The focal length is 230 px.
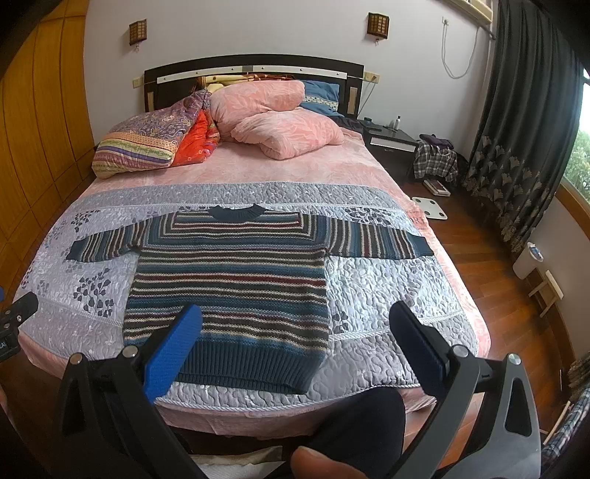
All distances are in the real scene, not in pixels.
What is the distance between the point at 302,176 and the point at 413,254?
0.563 m

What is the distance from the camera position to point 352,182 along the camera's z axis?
97.1cm

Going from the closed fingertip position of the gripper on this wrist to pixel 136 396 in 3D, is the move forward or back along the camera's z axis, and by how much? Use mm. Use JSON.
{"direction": "back", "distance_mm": 85}

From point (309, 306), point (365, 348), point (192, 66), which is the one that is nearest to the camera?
point (365, 348)

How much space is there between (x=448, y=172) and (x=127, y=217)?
8.998 ft

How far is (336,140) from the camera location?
4.086 feet

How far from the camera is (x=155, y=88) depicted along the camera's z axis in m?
1.373

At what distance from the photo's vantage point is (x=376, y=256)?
25.19 inches

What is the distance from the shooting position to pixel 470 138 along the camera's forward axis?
183.9 cm

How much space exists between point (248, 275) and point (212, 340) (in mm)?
190

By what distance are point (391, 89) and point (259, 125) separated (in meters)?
1.495

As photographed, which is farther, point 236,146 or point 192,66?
point 192,66

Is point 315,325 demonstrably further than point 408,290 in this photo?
No

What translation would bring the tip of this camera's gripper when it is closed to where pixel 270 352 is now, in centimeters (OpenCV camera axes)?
(-5.1, 18.4, 28.0)

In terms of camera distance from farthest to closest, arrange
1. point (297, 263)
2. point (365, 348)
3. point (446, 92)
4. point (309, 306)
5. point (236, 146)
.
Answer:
1. point (446, 92)
2. point (236, 146)
3. point (297, 263)
4. point (309, 306)
5. point (365, 348)

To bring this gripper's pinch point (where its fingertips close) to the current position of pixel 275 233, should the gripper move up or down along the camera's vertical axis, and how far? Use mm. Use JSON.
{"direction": "up", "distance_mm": 61}

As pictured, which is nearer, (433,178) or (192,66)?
(192,66)

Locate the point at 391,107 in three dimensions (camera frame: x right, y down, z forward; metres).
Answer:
(0.909, -1.284, 1.749)

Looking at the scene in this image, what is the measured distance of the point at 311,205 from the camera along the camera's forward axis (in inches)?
31.37

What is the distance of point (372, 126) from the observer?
5.795ft

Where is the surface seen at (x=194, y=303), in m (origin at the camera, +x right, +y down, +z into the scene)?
(-0.237, 0.143, 0.476)

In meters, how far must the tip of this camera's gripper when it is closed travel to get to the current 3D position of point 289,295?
0.396

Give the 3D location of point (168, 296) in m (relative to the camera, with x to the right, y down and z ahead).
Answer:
(-0.311, 0.134, 0.478)

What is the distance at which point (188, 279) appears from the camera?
0.520m

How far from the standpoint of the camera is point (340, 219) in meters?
0.751

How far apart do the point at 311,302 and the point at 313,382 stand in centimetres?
18.6

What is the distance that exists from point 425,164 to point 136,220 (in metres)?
2.332
